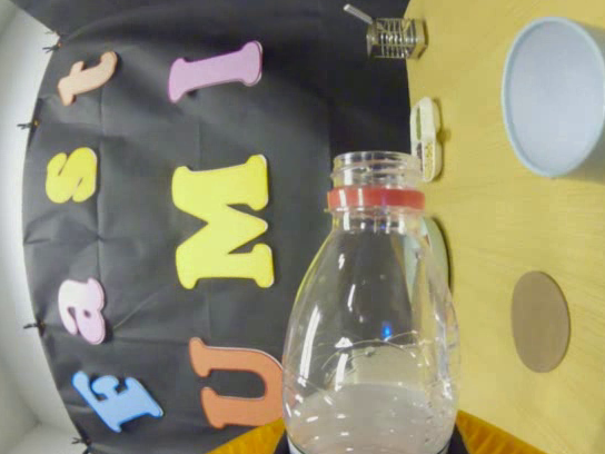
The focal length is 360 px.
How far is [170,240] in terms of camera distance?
35.88 inches

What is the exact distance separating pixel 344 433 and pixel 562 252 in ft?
0.921

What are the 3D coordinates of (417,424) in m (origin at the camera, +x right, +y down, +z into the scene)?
(0.031, 0.065, 0.086)

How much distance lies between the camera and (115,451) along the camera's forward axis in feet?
3.275

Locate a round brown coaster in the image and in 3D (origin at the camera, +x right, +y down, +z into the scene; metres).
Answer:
(539,322), at (0.228, 0.102, 0.287)

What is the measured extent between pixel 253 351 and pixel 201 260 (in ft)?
0.936

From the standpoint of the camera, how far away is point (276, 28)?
846 millimetres

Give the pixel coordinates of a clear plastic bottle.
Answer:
(369, 347)

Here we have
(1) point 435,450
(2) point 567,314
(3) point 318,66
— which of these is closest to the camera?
(1) point 435,450

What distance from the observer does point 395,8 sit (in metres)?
0.779

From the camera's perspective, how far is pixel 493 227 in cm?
40.1

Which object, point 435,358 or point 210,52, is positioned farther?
point 210,52

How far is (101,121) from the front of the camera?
38.34 inches

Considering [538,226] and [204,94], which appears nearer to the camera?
[538,226]

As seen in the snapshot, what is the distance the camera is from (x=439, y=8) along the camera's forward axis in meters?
0.516

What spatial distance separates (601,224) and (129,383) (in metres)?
1.216

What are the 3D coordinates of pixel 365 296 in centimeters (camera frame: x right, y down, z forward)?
(1.7, 2.2, 9.7)

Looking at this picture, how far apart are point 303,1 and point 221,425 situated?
4.511ft

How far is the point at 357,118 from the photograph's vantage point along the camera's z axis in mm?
802
